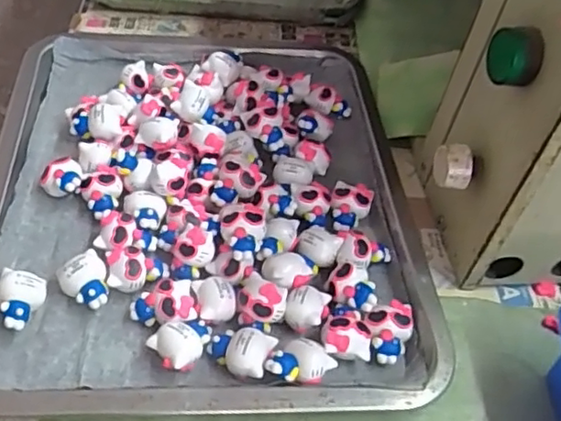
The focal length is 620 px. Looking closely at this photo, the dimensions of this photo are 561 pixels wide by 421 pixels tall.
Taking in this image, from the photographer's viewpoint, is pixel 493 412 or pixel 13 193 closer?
pixel 493 412

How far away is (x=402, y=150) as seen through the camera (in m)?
0.464

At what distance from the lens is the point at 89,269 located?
33.7cm

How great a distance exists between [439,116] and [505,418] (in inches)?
7.26

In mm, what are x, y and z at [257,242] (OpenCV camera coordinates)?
(-13, 18, 354)

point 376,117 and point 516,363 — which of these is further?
point 376,117

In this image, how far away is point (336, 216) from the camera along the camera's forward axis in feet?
1.298

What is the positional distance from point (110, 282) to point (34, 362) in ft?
0.185

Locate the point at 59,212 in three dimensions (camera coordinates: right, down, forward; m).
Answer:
(-0.140, 0.001, 0.386)

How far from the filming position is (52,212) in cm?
38.5

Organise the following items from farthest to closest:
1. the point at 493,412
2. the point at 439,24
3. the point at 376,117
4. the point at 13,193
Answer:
the point at 439,24
the point at 376,117
the point at 13,193
the point at 493,412

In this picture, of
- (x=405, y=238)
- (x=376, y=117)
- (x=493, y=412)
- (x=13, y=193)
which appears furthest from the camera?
(x=376, y=117)

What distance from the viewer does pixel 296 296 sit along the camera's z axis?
0.339m

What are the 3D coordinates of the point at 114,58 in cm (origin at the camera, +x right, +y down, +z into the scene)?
(-13.1, -12.0, 47.9)

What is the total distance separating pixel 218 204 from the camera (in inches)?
14.91

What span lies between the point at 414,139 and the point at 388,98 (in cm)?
4.0

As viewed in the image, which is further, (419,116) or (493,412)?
(419,116)

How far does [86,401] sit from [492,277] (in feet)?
0.790

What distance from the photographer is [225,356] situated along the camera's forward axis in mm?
325

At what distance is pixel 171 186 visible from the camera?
0.376 m

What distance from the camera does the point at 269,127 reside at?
41.4 centimetres

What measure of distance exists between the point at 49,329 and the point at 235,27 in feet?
1.062

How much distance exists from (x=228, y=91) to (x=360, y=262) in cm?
16.8
